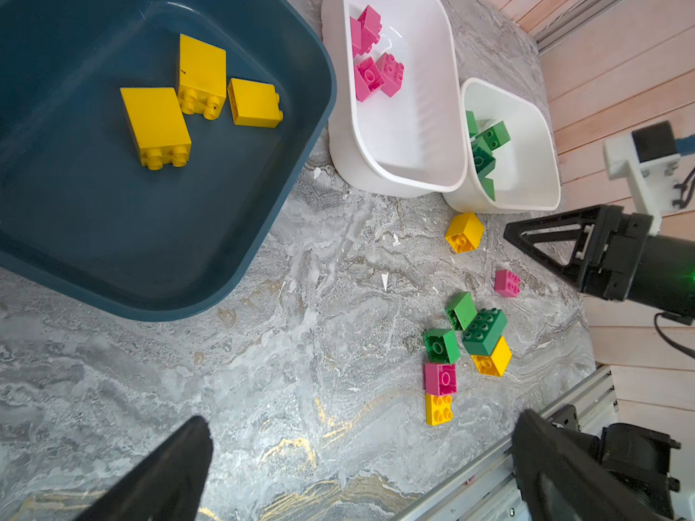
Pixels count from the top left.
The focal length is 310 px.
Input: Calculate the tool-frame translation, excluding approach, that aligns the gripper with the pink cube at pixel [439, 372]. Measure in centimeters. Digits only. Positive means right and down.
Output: [9.5, 19.0]
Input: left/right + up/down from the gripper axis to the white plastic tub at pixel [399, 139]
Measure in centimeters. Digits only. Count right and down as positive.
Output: [5.4, -3.1]
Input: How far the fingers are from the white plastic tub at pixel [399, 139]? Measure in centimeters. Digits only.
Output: 35.8
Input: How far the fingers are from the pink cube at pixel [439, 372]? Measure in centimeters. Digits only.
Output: 29.4
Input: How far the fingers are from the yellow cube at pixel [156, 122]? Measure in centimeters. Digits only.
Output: 22.4
